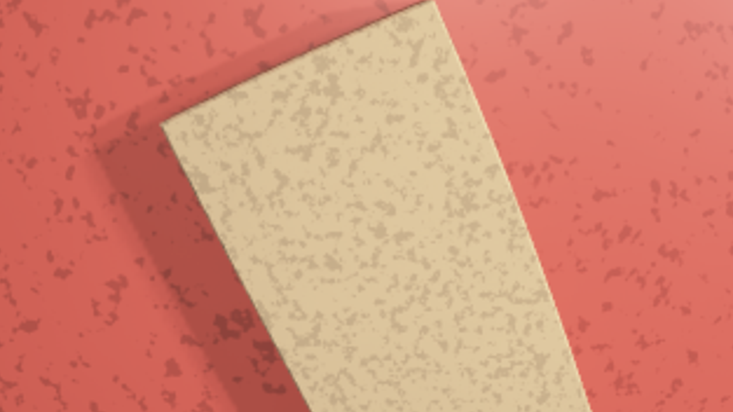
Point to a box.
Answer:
[389, 265]

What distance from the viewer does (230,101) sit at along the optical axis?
20.2cm

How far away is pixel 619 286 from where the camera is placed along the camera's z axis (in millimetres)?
243

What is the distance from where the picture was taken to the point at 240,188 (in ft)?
0.69

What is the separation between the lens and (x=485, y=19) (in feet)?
0.72

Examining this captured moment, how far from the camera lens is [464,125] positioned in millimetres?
206

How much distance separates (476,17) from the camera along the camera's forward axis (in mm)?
220

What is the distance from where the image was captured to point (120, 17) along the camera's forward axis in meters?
0.22

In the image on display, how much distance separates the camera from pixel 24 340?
24.3cm
